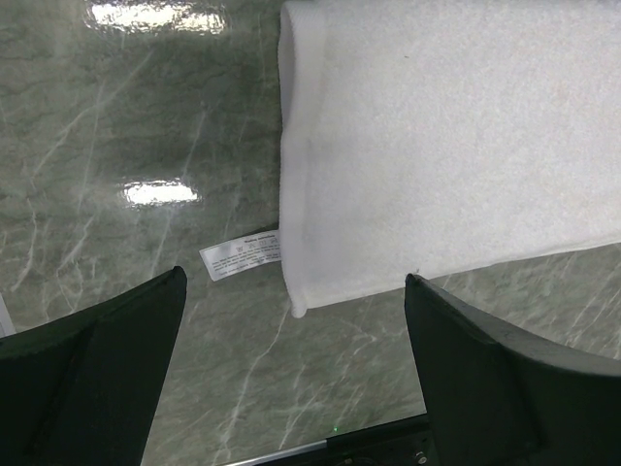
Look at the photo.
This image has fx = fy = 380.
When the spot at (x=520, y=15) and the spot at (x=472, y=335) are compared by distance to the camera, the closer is the spot at (x=472, y=335).
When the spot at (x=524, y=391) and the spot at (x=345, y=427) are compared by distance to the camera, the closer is the spot at (x=524, y=391).
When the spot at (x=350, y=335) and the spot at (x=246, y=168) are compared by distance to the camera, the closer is the spot at (x=246, y=168).
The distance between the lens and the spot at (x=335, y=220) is twenty-eight centimetres.
